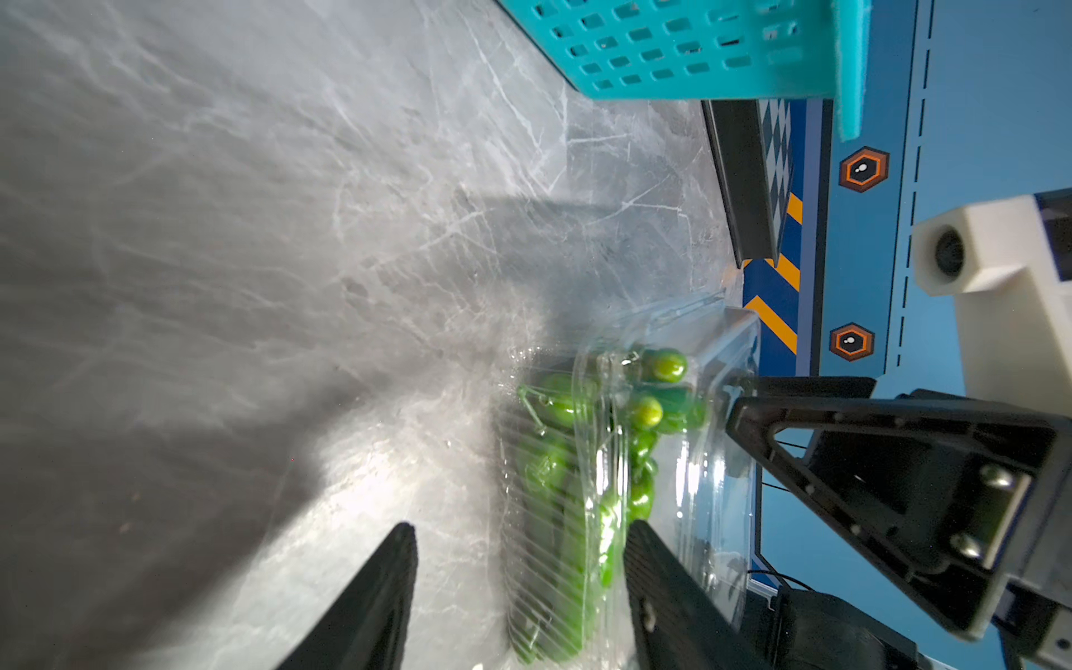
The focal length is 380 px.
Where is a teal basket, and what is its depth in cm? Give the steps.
Position in the image: (649, 49)
Opposite edges: (559, 69), (865, 69)
Size in pixels = 865 - 559 = 306 px
Physical size: about 10.6 cm
Distance from the camera = focal length * physical size / size in pixels = 380 * 10.6 / 306 = 13.2 cm
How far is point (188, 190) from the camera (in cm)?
8.0
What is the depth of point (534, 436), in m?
0.146
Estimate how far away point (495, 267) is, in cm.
14.8
